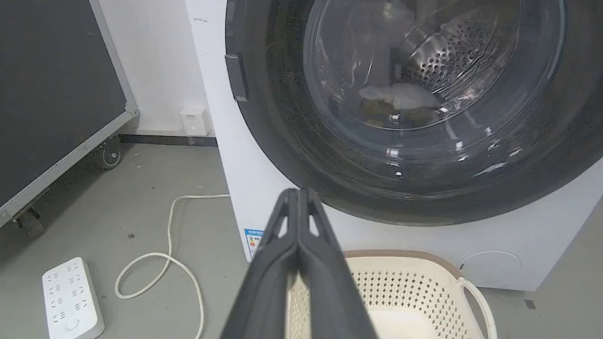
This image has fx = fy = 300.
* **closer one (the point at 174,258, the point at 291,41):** the point at 291,41
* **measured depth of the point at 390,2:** 404 millimetres
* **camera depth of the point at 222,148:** 532 millimetres
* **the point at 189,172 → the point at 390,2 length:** 899 millimetres
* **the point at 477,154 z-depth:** 433 millimetres
